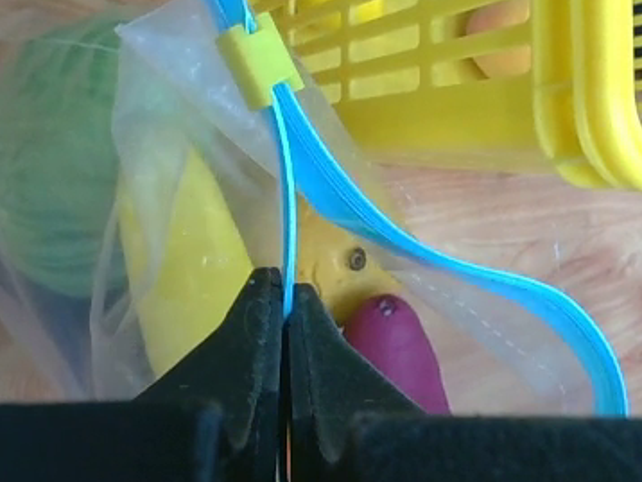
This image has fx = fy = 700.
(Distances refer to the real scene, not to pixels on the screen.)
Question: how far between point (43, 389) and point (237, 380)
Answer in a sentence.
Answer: Point (43, 389) and point (237, 380) are 10 inches apart.

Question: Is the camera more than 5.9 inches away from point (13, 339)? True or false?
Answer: True

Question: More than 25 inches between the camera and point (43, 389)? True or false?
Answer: False

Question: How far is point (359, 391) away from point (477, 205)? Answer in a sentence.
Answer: The 3D distance between point (359, 391) and point (477, 205) comes to 17 inches.

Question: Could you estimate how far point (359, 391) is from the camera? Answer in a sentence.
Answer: Point (359, 391) is at a depth of 3 inches.

